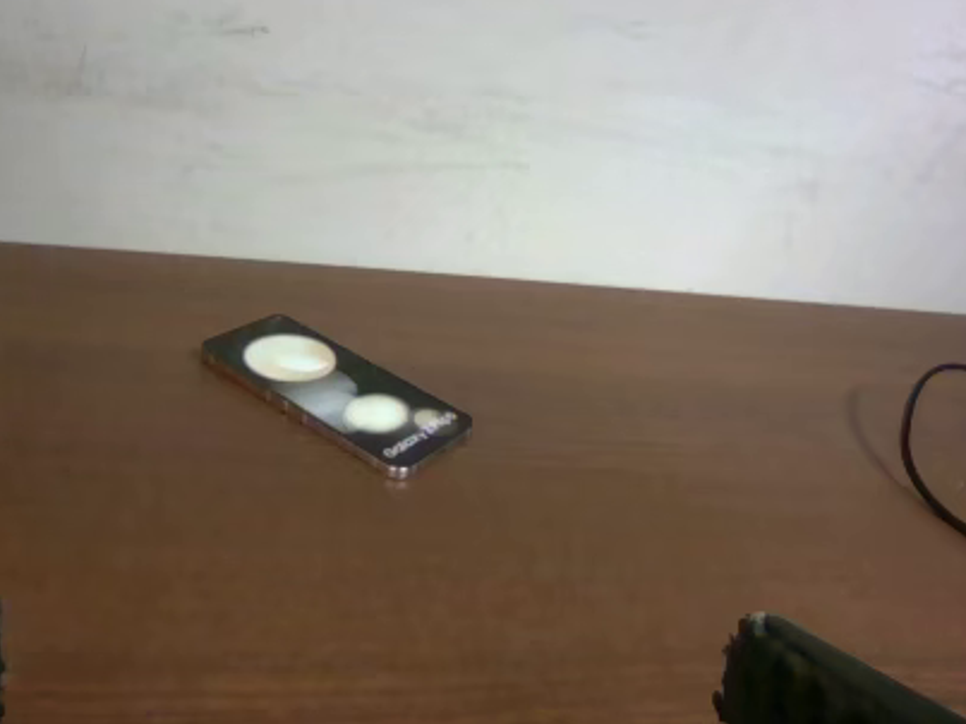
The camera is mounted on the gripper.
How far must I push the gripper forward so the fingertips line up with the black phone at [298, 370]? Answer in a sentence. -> The forward offset of the black phone at [298, 370] from the gripper's fingertips along the gripper's pointing direction is 35.5 cm.
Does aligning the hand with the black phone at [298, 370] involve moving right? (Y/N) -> N
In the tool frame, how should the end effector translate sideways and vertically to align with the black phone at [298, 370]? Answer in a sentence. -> The alignment correction needed for the black phone at [298, 370] in the end effector's frame is 4.8 cm to the left and 13.3 cm down.
